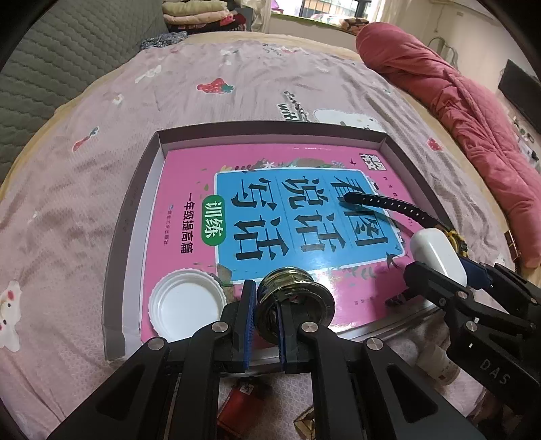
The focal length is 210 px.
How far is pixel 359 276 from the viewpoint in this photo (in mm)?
150

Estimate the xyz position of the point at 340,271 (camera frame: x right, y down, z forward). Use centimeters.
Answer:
(5.6, 3.0, 15.1)

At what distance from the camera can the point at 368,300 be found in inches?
5.49

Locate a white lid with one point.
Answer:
[188, 306]

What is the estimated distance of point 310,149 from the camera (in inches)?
9.09

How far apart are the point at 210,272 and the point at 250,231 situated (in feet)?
0.15

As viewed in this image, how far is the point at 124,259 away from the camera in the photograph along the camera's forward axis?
12.4 cm

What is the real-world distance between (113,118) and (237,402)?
1.344ft

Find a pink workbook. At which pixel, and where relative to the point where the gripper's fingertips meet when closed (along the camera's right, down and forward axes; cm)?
(271, 176), offset (0.4, -8.9, 6.8)

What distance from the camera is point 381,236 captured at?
0.17 m

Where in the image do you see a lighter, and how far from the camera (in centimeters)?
(237, 403), 9.9 centimeters

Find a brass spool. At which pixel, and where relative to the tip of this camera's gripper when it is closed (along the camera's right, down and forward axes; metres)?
(294, 298), offset (0.014, -0.002, -0.031)

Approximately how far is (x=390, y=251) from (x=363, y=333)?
7.9cm

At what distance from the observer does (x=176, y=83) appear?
0.32 m

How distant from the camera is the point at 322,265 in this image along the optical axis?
15.2 cm

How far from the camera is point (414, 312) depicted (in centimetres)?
12.8

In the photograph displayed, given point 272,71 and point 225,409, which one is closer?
point 225,409

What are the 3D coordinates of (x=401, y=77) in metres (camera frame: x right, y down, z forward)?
(0.589, -0.676, 0.577)

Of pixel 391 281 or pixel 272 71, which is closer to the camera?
pixel 391 281

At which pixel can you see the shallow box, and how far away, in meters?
(135, 217), 0.147 meters

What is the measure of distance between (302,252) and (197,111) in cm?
26.3

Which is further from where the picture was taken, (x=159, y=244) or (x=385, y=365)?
(x=159, y=244)
